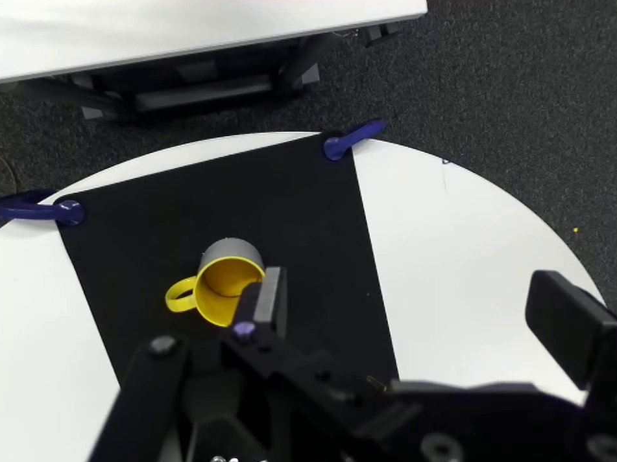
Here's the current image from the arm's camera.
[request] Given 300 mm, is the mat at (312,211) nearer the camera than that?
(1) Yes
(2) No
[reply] 2
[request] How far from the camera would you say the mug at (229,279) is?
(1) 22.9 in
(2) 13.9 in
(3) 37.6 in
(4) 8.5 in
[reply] 1
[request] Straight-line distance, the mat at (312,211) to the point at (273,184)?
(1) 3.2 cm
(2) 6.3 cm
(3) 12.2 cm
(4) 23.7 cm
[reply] 2
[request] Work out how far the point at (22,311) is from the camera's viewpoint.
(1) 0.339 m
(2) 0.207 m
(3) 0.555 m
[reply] 3
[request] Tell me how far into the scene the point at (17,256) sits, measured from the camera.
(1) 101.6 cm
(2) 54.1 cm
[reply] 2
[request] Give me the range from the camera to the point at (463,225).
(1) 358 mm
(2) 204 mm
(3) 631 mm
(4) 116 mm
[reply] 3
